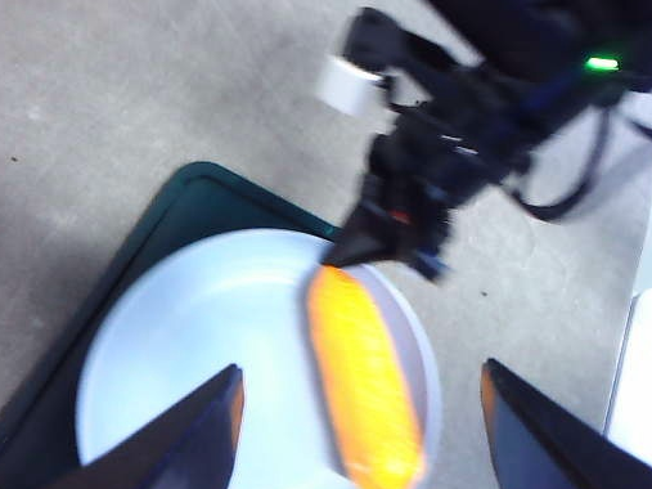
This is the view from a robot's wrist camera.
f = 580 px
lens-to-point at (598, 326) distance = 49.4 cm
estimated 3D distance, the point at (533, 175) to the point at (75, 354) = 41.1 cm
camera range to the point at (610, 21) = 24.2 cm
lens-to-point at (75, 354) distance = 40.1 cm
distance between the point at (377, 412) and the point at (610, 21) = 24.4 cm
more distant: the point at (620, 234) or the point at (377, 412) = The point at (620, 234)
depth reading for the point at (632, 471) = 7.7 cm
